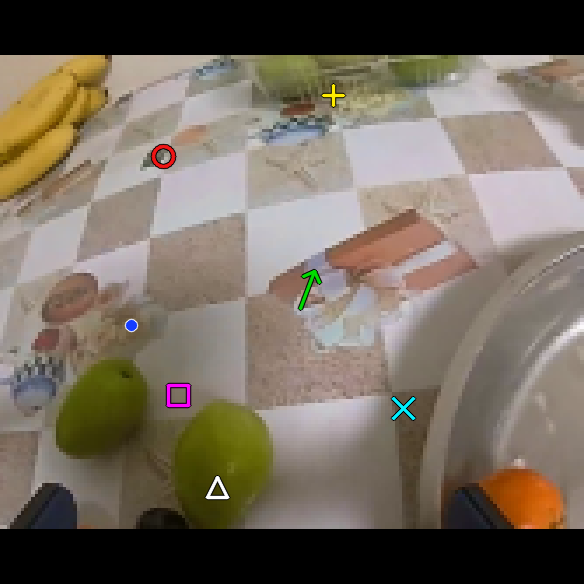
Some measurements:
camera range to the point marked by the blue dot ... 24cm
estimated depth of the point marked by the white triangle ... 15cm
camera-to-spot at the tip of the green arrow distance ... 23cm
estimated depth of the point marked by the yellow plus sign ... 32cm
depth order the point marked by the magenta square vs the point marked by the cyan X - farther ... the point marked by the magenta square
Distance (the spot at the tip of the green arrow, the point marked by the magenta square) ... 9cm
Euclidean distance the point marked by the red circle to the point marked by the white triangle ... 27cm
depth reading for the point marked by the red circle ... 33cm
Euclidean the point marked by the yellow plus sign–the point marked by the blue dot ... 23cm
